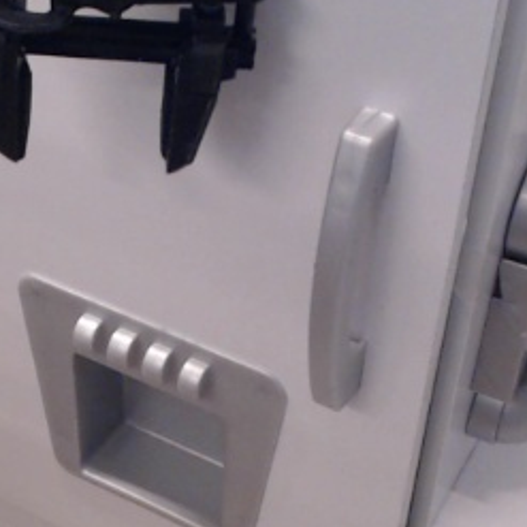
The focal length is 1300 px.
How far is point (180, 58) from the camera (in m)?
0.414
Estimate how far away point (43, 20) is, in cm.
42.2
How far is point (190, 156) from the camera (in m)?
0.446
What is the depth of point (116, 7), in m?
0.402
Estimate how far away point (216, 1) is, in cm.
40.6
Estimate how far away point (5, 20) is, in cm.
41.4
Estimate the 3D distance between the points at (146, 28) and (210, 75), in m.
0.027
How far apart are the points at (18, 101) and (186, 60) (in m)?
0.057
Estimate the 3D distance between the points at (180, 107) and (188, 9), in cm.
3.4
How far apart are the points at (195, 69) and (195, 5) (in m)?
0.020
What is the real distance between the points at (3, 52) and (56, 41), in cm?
1.9
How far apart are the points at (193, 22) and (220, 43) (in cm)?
1.1
